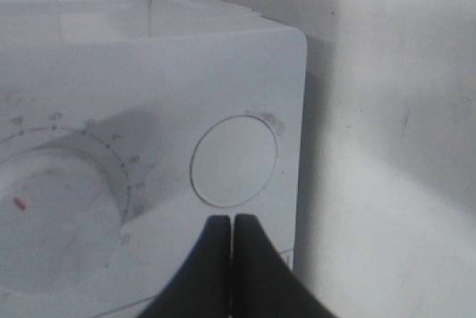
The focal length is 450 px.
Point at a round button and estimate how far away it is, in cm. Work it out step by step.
Pixel: (233, 160)
Edge pixels: (198, 197), (270, 125)
Apparent span = √((270 - 198)² + (197 - 125)²) = 102 px
Physical span ≈ 3.6 cm
Distance = focal length × physical span / apparent span = 450 × 3.6 / 102 = 15.9 cm
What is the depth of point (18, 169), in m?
0.119
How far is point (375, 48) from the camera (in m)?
0.152
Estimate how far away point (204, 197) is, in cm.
15.8
